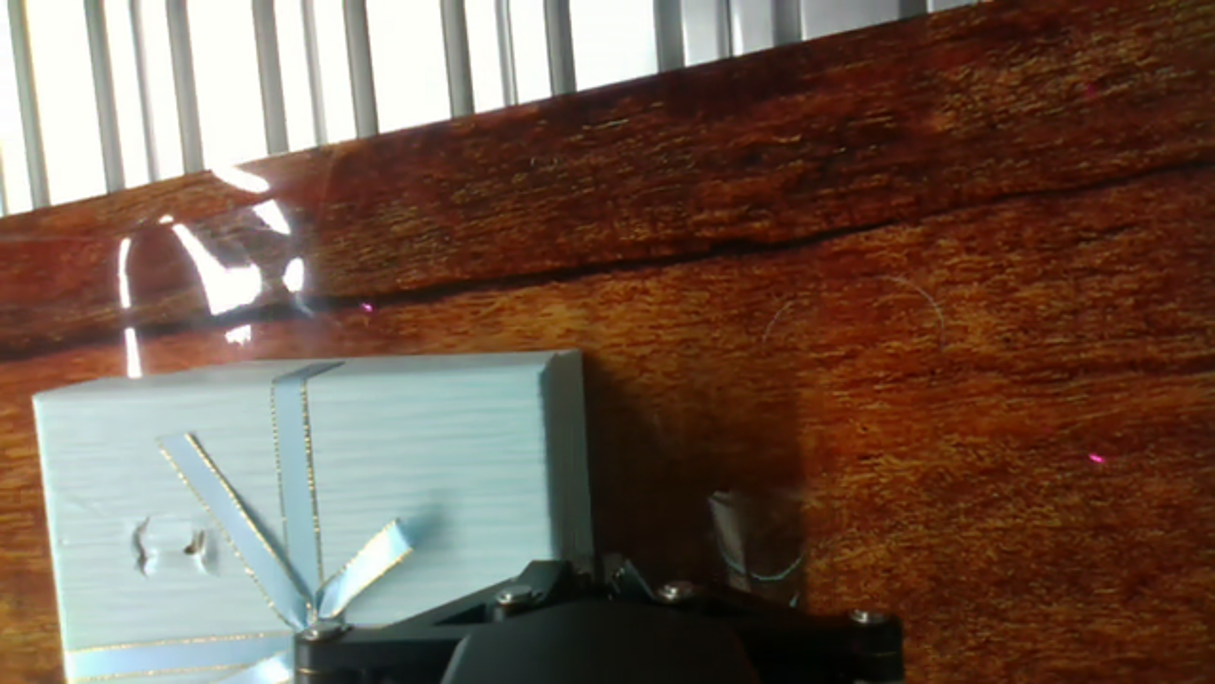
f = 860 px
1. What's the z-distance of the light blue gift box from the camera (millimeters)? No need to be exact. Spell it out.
two hundred fifty-three millimetres
